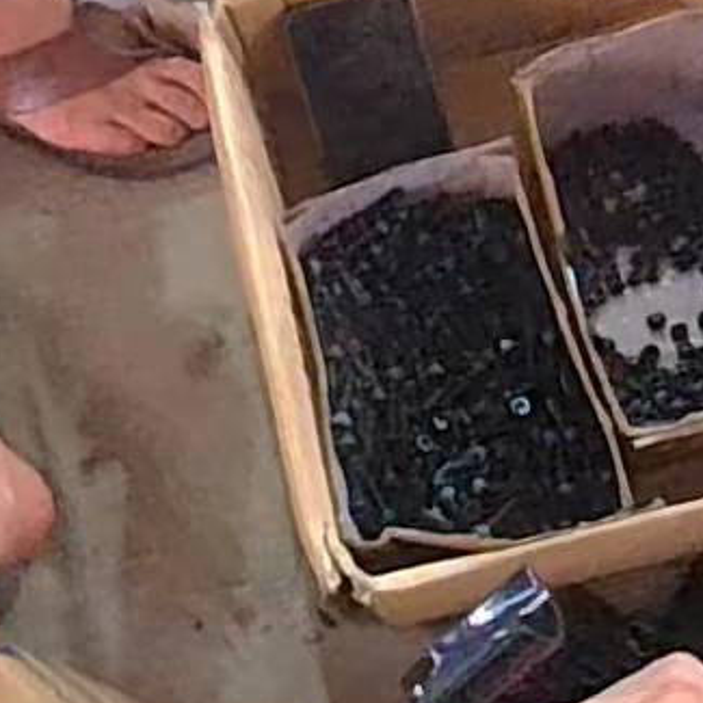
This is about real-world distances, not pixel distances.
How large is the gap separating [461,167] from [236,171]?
0.114 metres

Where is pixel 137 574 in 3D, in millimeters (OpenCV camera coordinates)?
(-116, 122, 679)

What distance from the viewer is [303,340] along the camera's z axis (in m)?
0.588

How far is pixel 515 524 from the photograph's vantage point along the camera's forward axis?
1.884 feet

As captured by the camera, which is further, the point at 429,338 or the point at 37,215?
the point at 37,215

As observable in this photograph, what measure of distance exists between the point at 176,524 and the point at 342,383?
149mm

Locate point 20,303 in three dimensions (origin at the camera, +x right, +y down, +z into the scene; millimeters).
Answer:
(-194, -28, 733)

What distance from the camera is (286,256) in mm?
602

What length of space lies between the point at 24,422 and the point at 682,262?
38.7 centimetres

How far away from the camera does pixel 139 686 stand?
659 mm

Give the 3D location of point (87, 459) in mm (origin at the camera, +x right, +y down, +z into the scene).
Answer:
(-148, 61, 702)

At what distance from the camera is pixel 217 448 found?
69.2 cm

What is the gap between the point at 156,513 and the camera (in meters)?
0.688

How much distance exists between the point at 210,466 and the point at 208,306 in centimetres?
9.4

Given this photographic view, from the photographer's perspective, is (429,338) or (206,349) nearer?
(429,338)

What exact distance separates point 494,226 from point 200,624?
0.266 m

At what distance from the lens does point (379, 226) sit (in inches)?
24.40

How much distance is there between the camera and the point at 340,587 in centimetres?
52.5

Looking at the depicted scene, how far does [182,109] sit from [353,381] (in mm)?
227

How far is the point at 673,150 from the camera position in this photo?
0.687 metres
